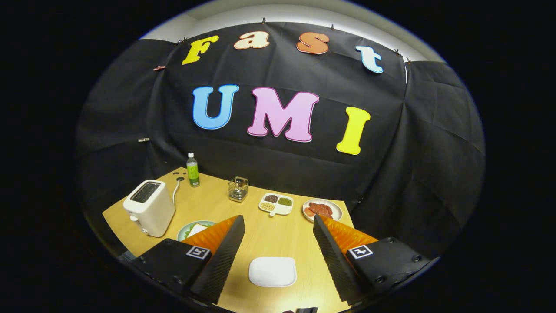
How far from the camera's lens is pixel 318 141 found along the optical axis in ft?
2.43

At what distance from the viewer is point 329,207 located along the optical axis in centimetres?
62.7

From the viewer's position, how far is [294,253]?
390 millimetres

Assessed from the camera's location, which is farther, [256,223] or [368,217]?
[368,217]

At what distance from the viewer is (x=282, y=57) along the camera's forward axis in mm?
581

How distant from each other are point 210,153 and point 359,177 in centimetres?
96.1

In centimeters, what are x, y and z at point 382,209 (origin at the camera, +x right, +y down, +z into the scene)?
(65.7, 35.4, 70.8)

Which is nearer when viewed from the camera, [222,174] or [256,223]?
[256,223]

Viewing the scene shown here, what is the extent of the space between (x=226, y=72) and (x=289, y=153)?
0.69 metres

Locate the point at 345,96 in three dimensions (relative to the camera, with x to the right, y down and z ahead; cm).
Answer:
(34.2, -40.2, 63.1)

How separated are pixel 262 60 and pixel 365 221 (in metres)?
1.37

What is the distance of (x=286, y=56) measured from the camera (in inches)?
22.69

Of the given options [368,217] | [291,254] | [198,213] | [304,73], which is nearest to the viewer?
[291,254]

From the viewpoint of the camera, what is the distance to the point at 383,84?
55.5cm

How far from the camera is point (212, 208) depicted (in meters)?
0.55

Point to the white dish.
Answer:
[272,272]

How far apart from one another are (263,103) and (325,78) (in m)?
0.37

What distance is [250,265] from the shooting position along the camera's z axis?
314mm
